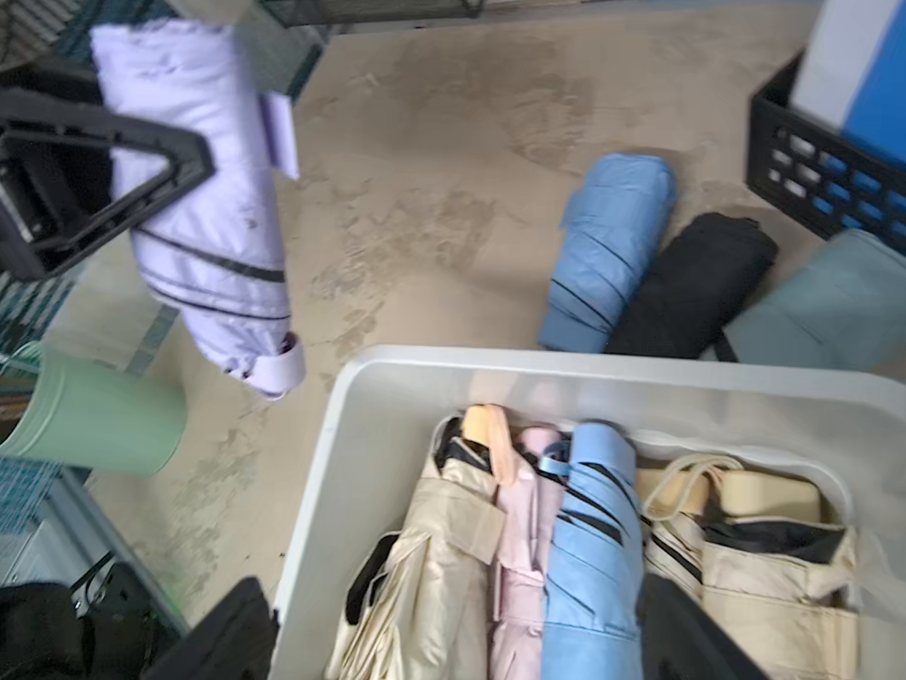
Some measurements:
For the fingertips to be even with the storage box seen at (833, 427), the arm must advance 0.119 meters.
From the hand's current position, the storage box seen at (833, 427) is to the right.
